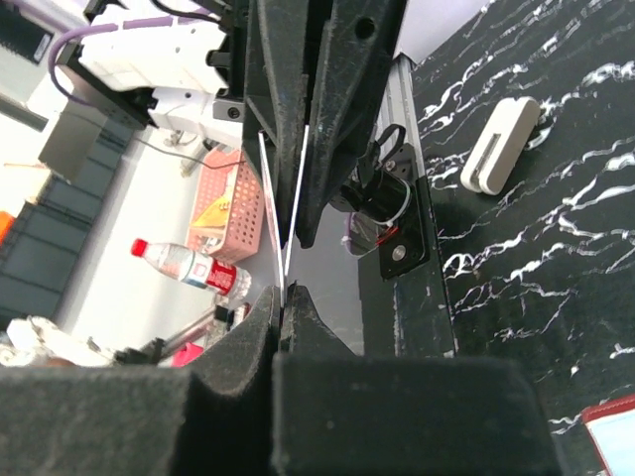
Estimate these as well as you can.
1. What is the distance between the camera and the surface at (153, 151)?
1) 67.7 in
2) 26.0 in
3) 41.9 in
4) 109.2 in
4
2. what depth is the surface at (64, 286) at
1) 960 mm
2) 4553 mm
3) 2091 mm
3
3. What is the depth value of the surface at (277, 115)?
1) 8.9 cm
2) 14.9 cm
2
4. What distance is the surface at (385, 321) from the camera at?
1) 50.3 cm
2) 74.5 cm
1
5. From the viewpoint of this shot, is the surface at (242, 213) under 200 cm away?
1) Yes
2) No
1
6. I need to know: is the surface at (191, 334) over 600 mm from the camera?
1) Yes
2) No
1
